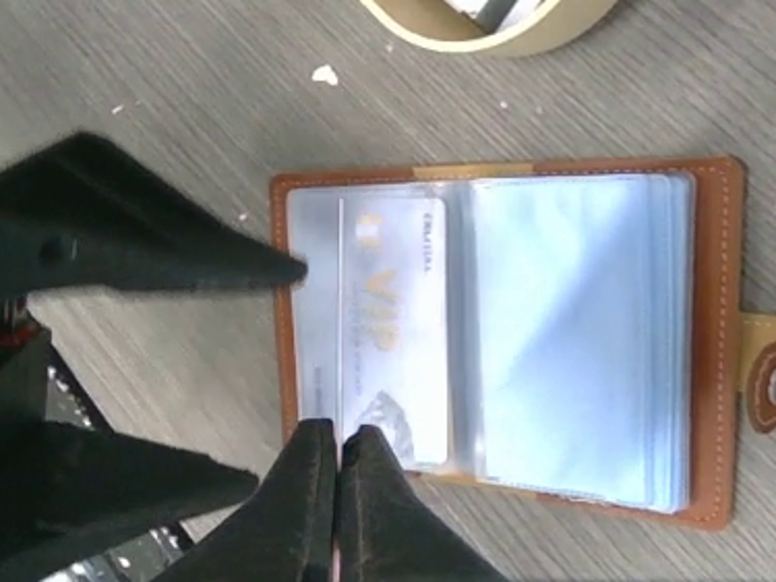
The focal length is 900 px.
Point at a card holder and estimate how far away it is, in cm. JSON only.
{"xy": [514, 322], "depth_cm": 26.8}
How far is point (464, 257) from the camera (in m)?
0.274
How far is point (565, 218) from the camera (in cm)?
25.3
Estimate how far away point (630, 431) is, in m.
0.253
